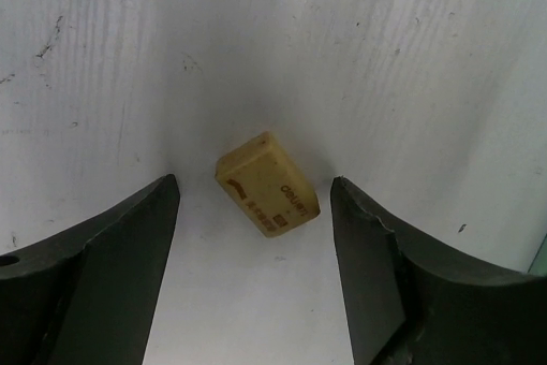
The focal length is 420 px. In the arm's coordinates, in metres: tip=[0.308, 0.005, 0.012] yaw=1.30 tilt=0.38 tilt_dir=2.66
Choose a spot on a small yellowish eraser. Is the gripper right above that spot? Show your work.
Small yellowish eraser: pixel (267, 199)
Where the gripper would land: (252, 183)
Gap right in the image ~ 0.005 m
Gap up in the image ~ 0.001 m
Image right, in the arm's axes = (cos(yaw), sin(yaw)) = (cos(1.30), sin(1.30)) = (0.267, 0.964)
Image up, in the arm's axes = (-sin(yaw), cos(yaw)) = (-0.964, 0.267)
Move = gap right * image right + gap up * image up = 0.005 * (0.267, 0.964) + 0.001 * (-0.964, 0.267) = (0.000, 0.005) m
Goal = tip + move = (0.308, 0.005) + (0.000, 0.005) = (0.308, 0.010) m
Distance to move = sqrt(0.000**2 + 0.005**2) = 0.005 m
Lined up (within 0.02 m)? 0.005 < 0.02, so yes
